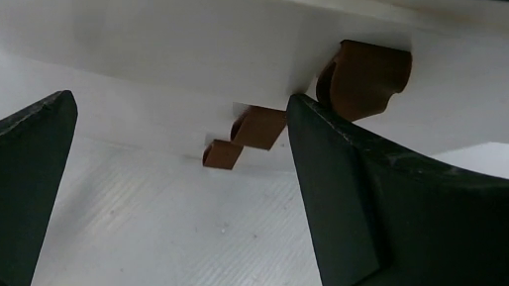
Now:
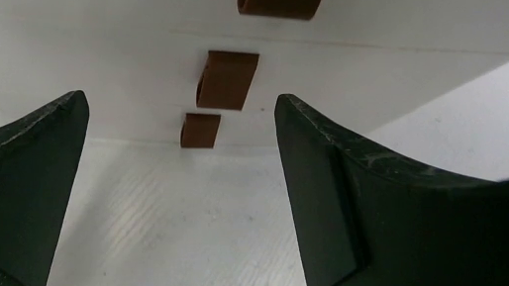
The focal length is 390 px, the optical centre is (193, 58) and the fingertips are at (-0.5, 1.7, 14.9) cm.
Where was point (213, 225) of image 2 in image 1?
[221, 237]
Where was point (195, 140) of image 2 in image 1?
[218, 161]
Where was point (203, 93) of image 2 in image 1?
[239, 134]
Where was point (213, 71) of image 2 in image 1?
[251, 119]
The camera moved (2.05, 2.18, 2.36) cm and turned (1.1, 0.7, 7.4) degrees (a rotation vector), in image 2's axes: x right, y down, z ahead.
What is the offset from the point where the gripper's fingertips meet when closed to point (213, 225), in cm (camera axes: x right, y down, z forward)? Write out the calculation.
Match in image 1: (221, 237)
Lens distortion: small
With the camera's turn undone = (221, 237) rotated by (-1.1, -0.7, -7.4) degrees = (240, 241)
Shift in x = 240 − 213 = 27 px
Pixels from centre = 240 − 193 = 47 px
Depth = (focal length × move right − pixels from centre × move ahead) / shift = (390 × 2.05 − 47 × 2.36) / 27 = (799.5 − 110.92) / 27 = 688.58 / 27 = 25.5 cm
Right of the camera = (x − centre x) × depth / focal length = (213 − 193) × 25.5 / 390 = 1.3 cm
Down from the camera = (y − centre y) × depth / focal length = (225 − 58) × 25.5 / 390 = 10.9 cm
From the fingertips = (right, down, depth) − fingertips = (1.3, 10.9, 25.5) − (-0.5, 1.7, 14.9) = (1.8, 9.2, 10.6) cm
Between the fingers? no
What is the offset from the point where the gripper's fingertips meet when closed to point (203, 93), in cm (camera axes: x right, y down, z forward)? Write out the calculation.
Match in image 1: (239, 134)
Lens distortion: small
With the camera's turn undone = (239, 134) rotated by (-1.1, -0.7, -7.4) degrees = (244, 135)
Shift in y = 135 − 93 = 42 px
Pixels from centre = 135 − 58 = 77 px
Depth = (focal length × move down − pixels from centre × move ahead) / shift = (390 × 2.18 − 77 × 2.36) / 42 = (850.2 − 181.72) / 42 = 668.48 / 42 = 15.9 cm
Right of the camera = (x − centre x) × depth / focal length = (203 − 193) × 15.9 / 390 = 0.4 cm
Down from the camera = (y − centre y) × depth / focal length = (93 − 58) × 15.9 / 390 = 1.4 cm
From the fingertips = (right, down, depth) − fingertips = (0.4, 1.4, 15.9) − (-0.5, 1.7, 14.9) = (0.9, -0.3, 1.0) cm
Between the fingers? maybe
